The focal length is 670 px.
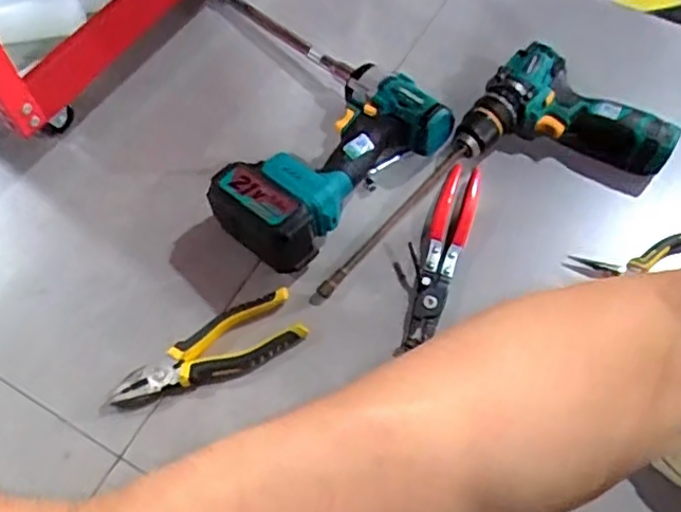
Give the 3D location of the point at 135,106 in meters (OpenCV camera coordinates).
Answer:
(-0.213, -0.156, 0.701)

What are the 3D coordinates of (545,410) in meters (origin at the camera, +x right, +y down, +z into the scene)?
(0.068, 0.052, 0.225)

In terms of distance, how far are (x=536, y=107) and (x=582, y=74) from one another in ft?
0.155

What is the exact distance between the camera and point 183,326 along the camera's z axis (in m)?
0.645

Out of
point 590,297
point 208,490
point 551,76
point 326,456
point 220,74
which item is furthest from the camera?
point 220,74

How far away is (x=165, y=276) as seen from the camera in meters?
0.666

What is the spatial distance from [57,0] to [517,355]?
2.034ft

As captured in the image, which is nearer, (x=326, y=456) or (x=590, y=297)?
(x=326, y=456)

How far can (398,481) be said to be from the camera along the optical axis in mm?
206

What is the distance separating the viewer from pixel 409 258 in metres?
0.635

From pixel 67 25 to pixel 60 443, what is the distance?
0.398 meters

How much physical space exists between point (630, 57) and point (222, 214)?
0.394 m

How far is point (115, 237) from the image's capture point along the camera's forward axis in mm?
686

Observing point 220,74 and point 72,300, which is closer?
point 72,300

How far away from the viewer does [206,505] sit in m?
0.176

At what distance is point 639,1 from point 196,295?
0.487m

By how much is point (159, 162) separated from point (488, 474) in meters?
0.577

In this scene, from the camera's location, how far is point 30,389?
62.5 centimetres

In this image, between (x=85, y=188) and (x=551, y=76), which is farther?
(x=85, y=188)

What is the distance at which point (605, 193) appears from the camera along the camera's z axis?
66.2 cm

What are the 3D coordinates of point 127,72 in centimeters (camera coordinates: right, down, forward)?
(-21.7, -18.7, 68.6)

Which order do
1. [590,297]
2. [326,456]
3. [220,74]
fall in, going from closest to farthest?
1. [326,456]
2. [590,297]
3. [220,74]

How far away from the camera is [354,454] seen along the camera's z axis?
7.96 inches
